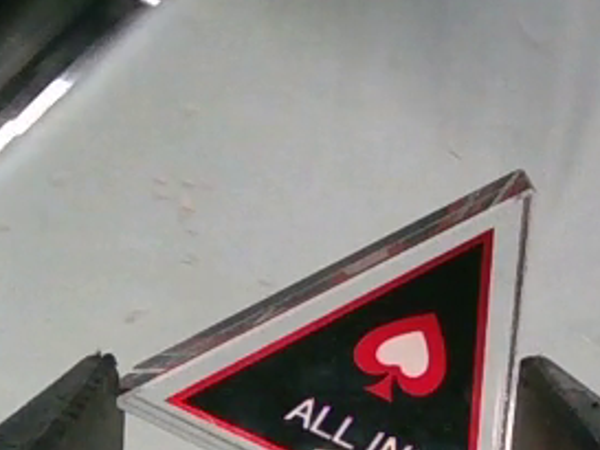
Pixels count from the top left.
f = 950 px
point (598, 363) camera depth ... 8.3 in.
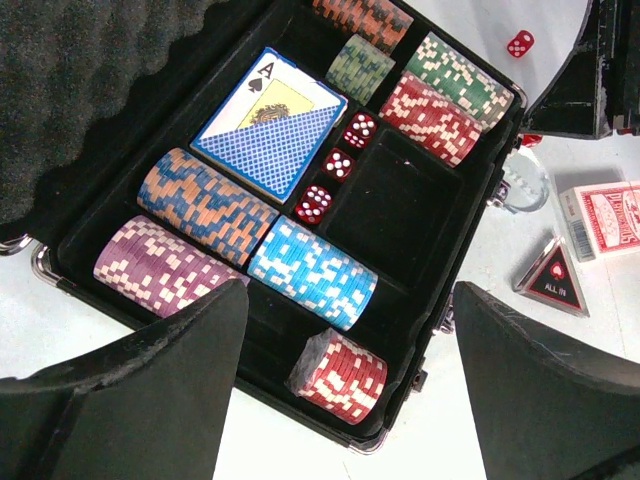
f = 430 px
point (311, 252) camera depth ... 9.4 in.
